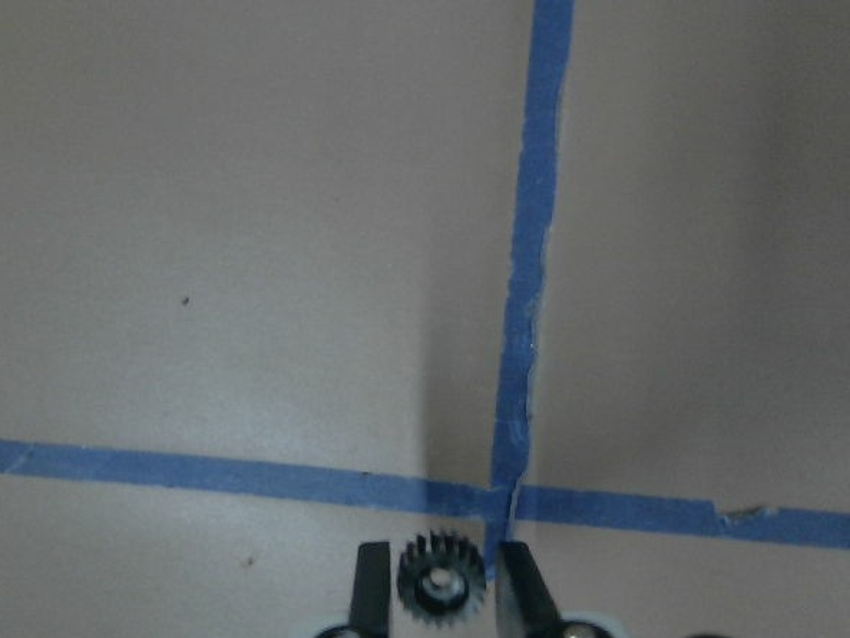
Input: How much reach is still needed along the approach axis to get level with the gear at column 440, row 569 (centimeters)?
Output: About 0.8 centimeters, forward only.
